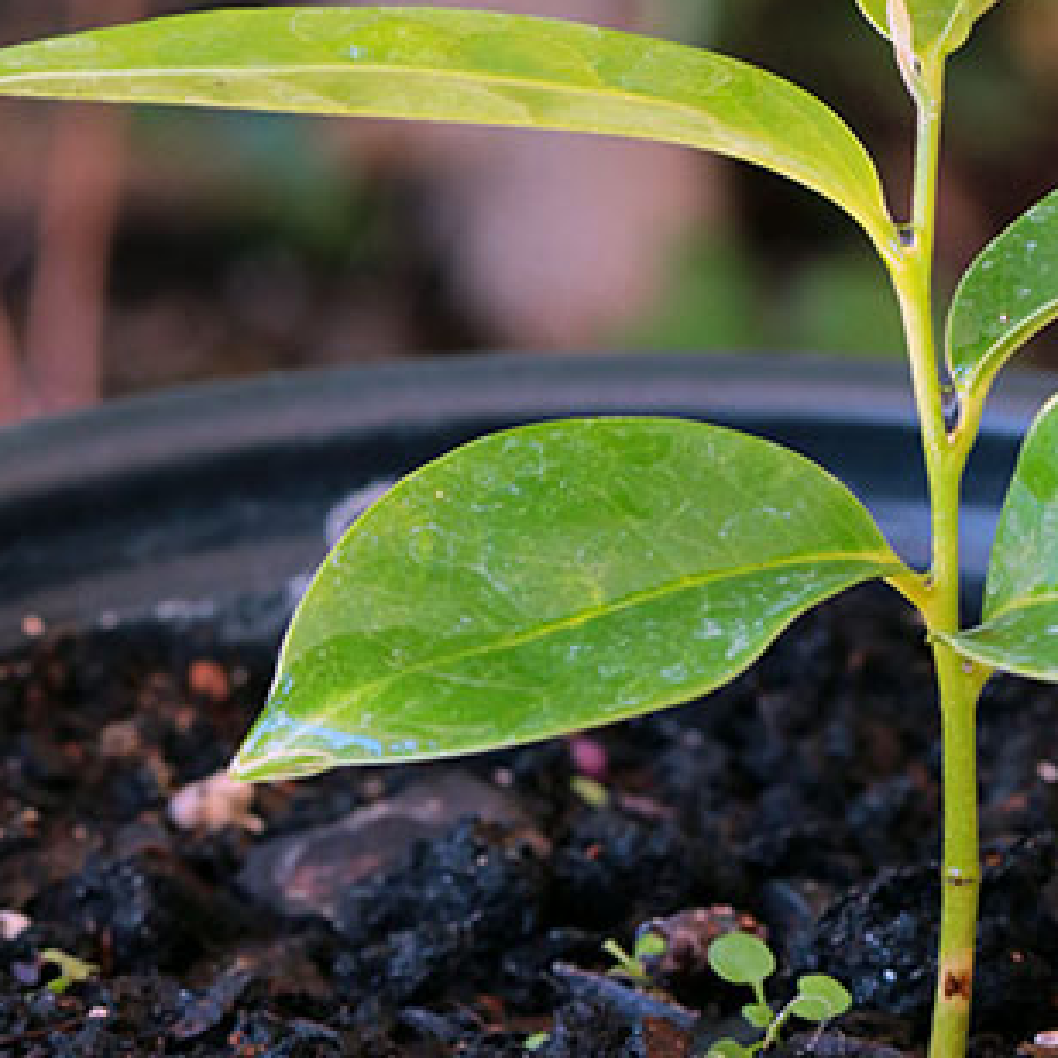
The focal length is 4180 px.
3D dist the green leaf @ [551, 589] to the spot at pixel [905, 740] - 16 cm
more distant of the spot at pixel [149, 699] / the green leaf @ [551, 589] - The spot at pixel [149, 699]
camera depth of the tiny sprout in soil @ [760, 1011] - 52 cm
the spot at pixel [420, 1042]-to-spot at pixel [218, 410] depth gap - 9 cm
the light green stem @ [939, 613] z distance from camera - 47 cm
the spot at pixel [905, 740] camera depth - 61 cm
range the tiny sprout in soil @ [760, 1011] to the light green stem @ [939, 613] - 7 cm
